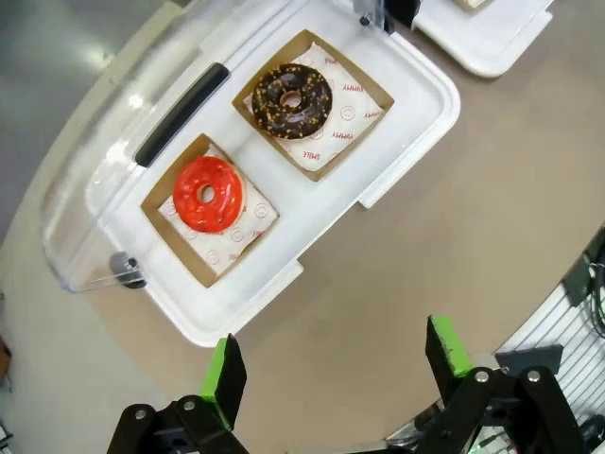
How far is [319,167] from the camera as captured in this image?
15.40 inches

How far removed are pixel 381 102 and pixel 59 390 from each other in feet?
7.046

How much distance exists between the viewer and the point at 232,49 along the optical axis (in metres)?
0.394

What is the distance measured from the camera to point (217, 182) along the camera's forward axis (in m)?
0.383

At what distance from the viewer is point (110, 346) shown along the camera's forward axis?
4.504ft

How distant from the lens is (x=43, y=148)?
4.898 ft

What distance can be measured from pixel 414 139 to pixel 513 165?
135 mm

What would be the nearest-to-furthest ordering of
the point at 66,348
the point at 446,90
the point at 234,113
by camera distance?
the point at 446,90
the point at 234,113
the point at 66,348

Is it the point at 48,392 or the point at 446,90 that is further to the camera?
the point at 48,392

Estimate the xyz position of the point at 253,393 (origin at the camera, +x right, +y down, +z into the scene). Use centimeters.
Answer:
(-6.7, 22.6, 43.8)

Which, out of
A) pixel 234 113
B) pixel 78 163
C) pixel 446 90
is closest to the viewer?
pixel 78 163

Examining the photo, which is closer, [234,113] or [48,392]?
[234,113]

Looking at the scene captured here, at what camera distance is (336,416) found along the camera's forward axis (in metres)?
0.421

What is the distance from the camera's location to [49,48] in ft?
4.660

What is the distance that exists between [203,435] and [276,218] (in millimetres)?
335

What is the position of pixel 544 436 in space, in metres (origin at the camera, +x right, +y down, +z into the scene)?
(0.063, 0.054, 0.061)

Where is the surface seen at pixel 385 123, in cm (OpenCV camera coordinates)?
(9.6, -12.6, 37.7)

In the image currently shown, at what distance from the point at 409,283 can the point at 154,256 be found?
0.329 m

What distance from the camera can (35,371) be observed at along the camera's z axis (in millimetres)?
1508

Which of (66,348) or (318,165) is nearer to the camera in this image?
(318,165)

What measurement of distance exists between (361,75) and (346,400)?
0.408 meters

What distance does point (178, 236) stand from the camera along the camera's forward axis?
1.390ft

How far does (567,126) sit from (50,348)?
222.4 centimetres
